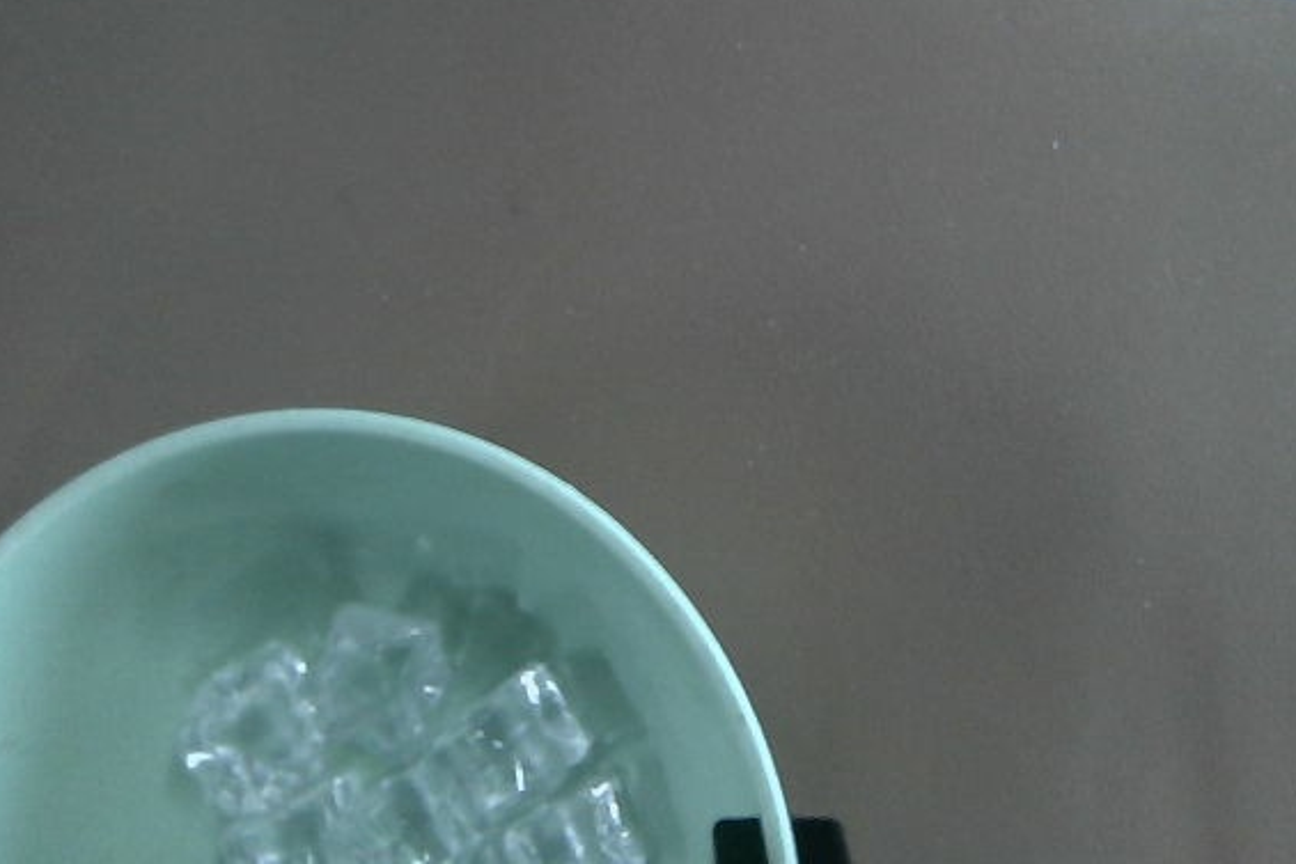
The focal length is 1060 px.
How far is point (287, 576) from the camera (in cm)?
18.3
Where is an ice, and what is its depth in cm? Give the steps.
Position in the image: (251, 739)
Opposite edges: (220, 669), (290, 801)
Size in pixels = sqrt((290 - 220)^2 + (801 - 669)^2) = 149 px
Actual size: about 2.6 cm
Depth = focal length * actual size / size in pixels = 1060 * 2.6 / 149 = 18.5 cm
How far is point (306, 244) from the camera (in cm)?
21.1
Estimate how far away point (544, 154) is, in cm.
21.0
